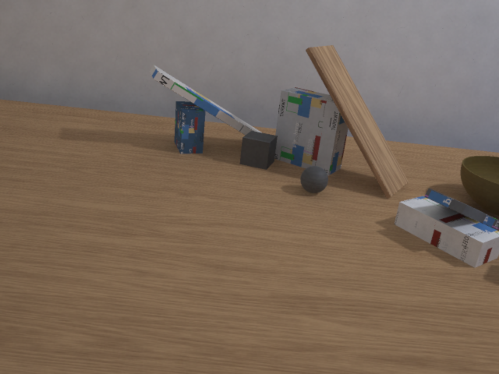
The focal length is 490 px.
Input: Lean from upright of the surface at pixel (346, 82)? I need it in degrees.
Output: 42
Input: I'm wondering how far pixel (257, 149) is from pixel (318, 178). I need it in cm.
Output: 12.9
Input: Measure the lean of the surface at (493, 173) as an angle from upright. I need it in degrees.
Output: 27
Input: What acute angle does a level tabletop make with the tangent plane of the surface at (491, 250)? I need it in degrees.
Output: 90
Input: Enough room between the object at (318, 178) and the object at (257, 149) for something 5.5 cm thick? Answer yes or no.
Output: yes
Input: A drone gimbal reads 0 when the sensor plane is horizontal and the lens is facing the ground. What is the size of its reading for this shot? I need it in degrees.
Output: 67
